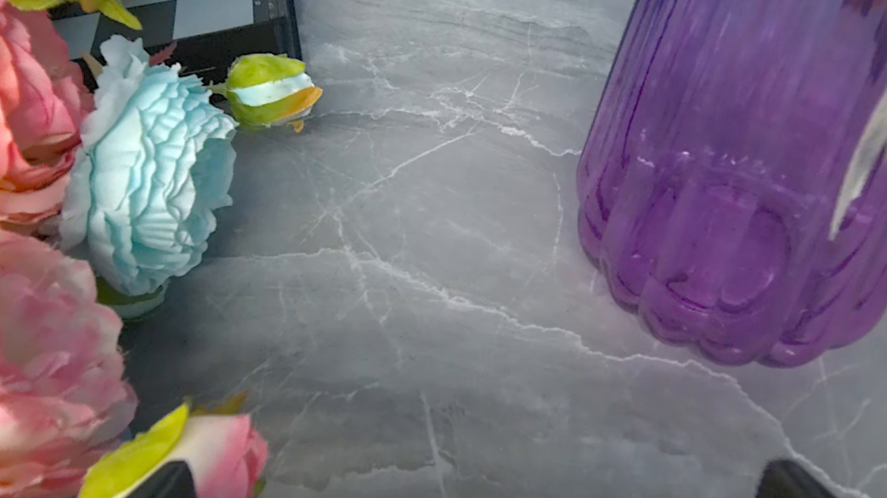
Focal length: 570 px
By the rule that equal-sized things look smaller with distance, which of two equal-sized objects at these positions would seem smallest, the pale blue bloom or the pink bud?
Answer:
the pale blue bloom
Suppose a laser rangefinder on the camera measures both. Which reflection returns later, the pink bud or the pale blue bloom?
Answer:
the pale blue bloom
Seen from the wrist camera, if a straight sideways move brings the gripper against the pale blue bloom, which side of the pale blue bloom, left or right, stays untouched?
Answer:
left
